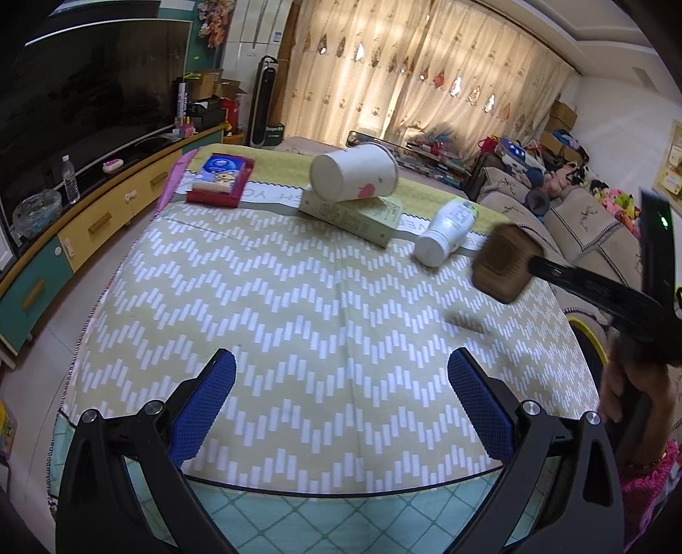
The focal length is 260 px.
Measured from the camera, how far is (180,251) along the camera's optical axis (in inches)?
8.77

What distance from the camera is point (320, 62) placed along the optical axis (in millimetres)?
1985

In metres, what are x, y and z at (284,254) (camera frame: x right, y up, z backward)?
(-0.054, 0.027, -0.258)

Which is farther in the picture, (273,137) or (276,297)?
(273,137)

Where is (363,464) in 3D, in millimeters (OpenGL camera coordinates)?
(16, -119, -141)

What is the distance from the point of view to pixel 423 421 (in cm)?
17.0

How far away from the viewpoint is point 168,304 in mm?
183

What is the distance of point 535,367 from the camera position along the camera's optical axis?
23.2 centimetres

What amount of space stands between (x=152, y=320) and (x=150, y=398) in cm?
6.5

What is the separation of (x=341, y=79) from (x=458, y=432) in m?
2.948

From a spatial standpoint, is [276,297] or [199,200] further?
[199,200]

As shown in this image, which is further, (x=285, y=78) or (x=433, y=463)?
(x=285, y=78)

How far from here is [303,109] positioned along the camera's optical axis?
2363 millimetres

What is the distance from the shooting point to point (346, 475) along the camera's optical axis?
0.134 m

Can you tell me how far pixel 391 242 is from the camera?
318mm

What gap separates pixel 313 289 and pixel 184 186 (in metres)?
0.242

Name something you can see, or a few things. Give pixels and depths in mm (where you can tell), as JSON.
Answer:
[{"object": "zigzag cloth", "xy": [299, 320], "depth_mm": 209}, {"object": "white paper cup", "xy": [354, 173], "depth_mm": 256}, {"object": "pale green box", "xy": [354, 215], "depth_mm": 295}, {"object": "TV cabinet", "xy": [85, 230]}]

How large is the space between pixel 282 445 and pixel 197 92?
2.152 m
